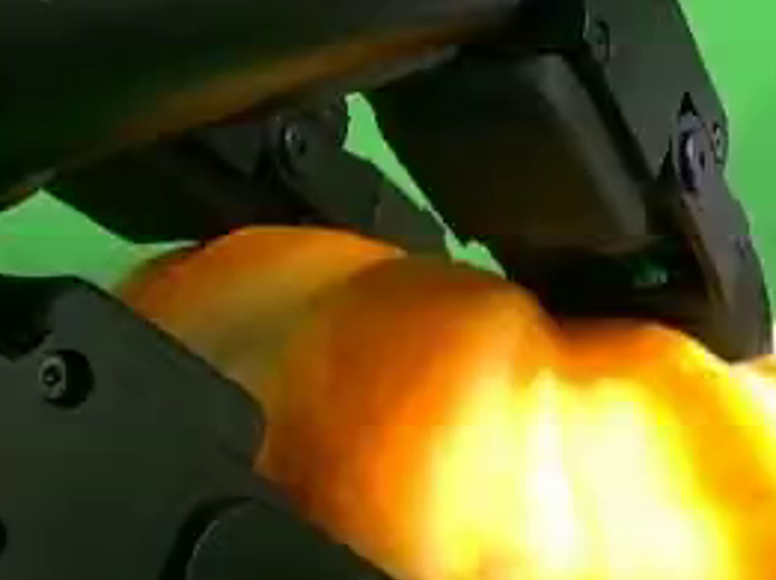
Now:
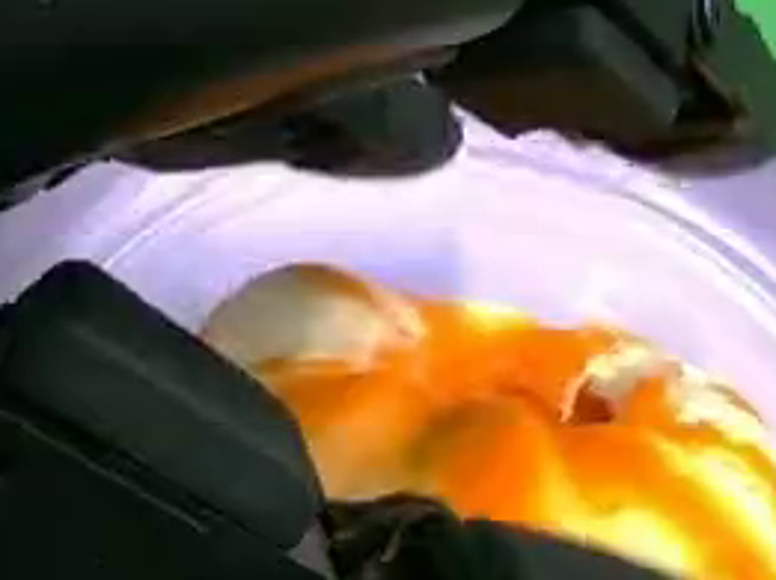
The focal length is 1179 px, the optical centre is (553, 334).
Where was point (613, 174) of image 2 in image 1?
out of view
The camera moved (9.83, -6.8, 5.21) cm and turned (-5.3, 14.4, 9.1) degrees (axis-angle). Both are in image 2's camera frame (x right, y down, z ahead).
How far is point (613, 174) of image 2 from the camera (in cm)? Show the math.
Match in image 1: out of view, so can't triangulate
Depth by eye ~ 26.8 cm
